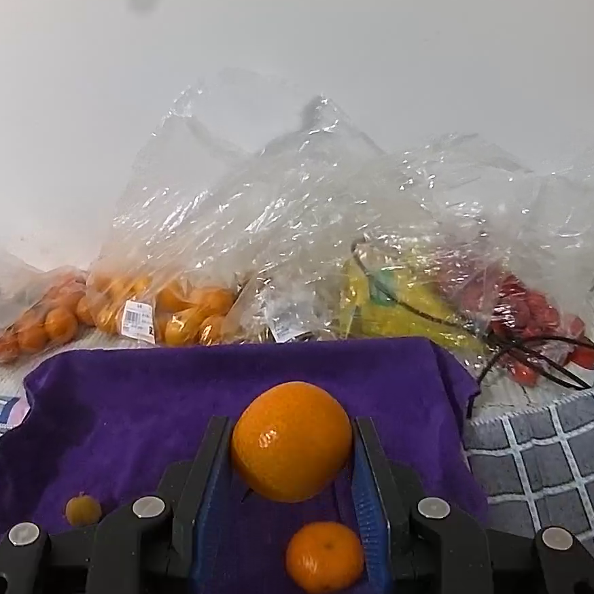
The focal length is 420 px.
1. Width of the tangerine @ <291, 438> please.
3.2 cm
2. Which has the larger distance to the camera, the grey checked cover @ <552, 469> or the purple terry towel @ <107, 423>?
the purple terry towel
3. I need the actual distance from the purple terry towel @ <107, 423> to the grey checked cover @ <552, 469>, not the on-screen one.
35.2 cm
